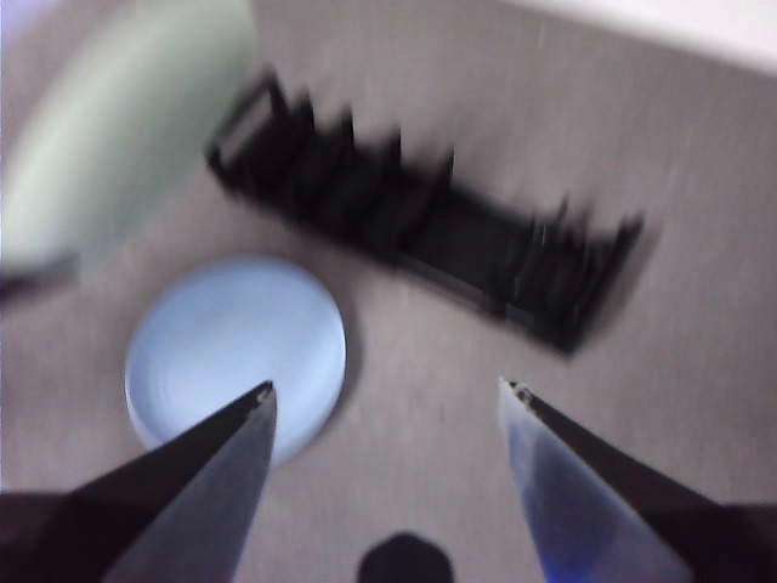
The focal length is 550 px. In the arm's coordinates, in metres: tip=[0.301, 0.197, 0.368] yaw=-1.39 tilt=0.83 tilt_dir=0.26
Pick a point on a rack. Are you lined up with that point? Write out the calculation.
Rack: at (424, 236)
Spot straight below the gripper: (426, 509)
Offset right in the image: about 0.000 m
Offset up in the image: about 0.252 m
Image right, in the arm's axes = (cos(yaw), sin(yaw)) = (cos(-1.39), sin(-1.39)) = (0.180, -0.984)
Image up, in the arm's axes = (-sin(yaw), cos(yaw)) = (0.984, 0.180)
Move = offset right * image right + offset up * image up = 0.000 * (0.180, -0.984) + 0.252 * (0.984, 0.180) = (0.248, 0.045) m
Goal = tip + move = (0.301, 0.197) + (0.248, 0.045) = (0.549, 0.242) m
Distance to move = sqrt(0.248^2 + 0.045^2) = 0.252 m
Lined up (within 0.02 m)? 0.252 >= 0.02, so no
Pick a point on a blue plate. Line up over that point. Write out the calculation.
Blue plate: at (237, 354)
Spot straight below the gripper: (426, 509)
Offset right in the image: about -0.177 m
Offset up in the image: about 0.134 m
Image right, in the arm's axes = (cos(yaw), sin(yaw)) = (cos(-1.39), sin(-1.39)) = (0.180, -0.984)
Image up, in the arm's axes = (-sin(yaw), cos(yaw)) = (0.984, 0.180)
Move = offset right * image right + offset up * image up = -0.177 * (0.180, -0.984) + 0.134 * (0.984, 0.180) = (0.100, 0.198) m
Goal = tip + move = (0.301, 0.197) + (0.100, 0.198) = (0.401, 0.395) m
Distance to move = sqrt(0.100^2 + 0.198^2) = 0.222 m
Lined up before the move (within 0.02 m)? 0.222 >= 0.02, so no
